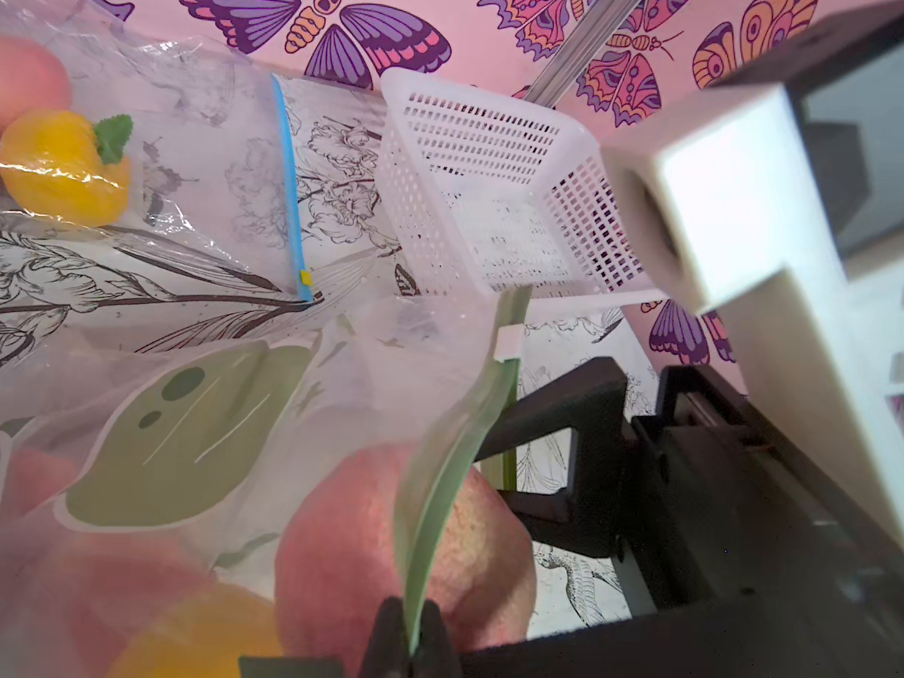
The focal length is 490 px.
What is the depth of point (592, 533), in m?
0.167
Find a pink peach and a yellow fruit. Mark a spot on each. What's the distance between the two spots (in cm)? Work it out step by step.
Pink peach: at (4, 75), depth ≈ 31.1 cm
Yellow fruit: at (57, 176), depth ≈ 30.3 cm
Offset across the image ≈ 7.5 cm
Depth offset = 31.1 - 30.3 = 0.8 cm
Total distance = sqrt(offset across the image^2 + depth offset^2) = sqrt(7.5^2 + 0.8^2) = 7.5 cm
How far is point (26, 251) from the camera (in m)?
0.330
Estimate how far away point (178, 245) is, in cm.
38.9
